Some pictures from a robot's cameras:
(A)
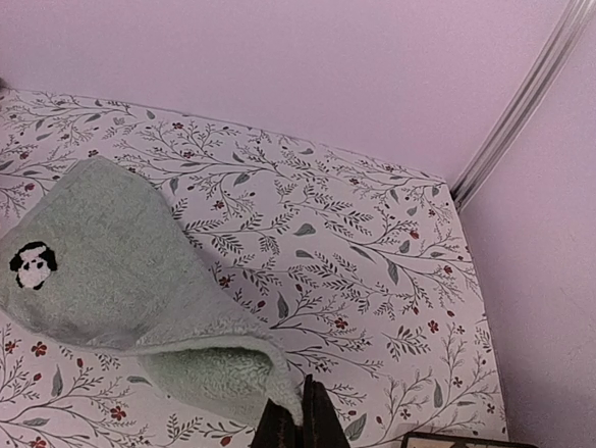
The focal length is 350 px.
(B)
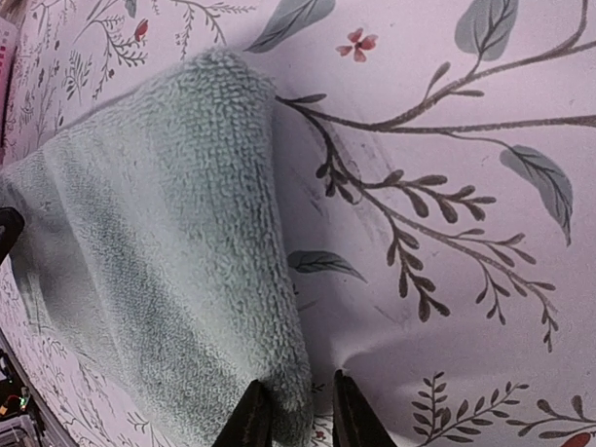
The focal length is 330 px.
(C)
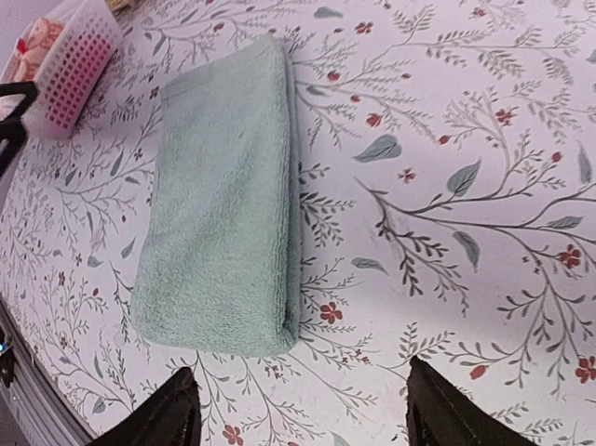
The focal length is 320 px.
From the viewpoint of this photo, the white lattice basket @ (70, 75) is 12.6 inches away.
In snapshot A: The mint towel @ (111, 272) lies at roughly 13.2 inches from the camera.
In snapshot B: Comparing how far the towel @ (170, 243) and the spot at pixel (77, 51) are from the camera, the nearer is the towel @ (170, 243).
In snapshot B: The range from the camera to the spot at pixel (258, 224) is 3.5 inches.
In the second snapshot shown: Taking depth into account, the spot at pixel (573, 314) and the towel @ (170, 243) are 4.8 inches apart.
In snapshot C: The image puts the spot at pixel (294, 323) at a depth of 7.6 inches.
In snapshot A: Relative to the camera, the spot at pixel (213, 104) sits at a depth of 21.2 inches.
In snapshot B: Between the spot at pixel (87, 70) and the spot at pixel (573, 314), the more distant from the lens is the spot at pixel (87, 70).
